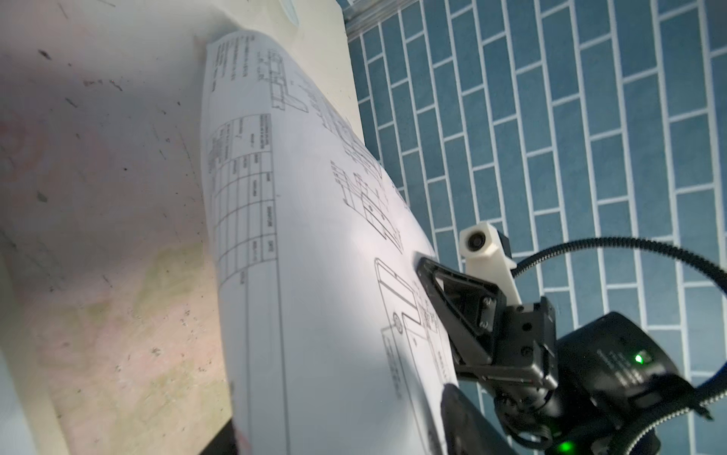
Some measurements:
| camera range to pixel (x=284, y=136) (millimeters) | 106 |
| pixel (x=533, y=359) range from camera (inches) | 6.1 |
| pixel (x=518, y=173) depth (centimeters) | 44.0 |
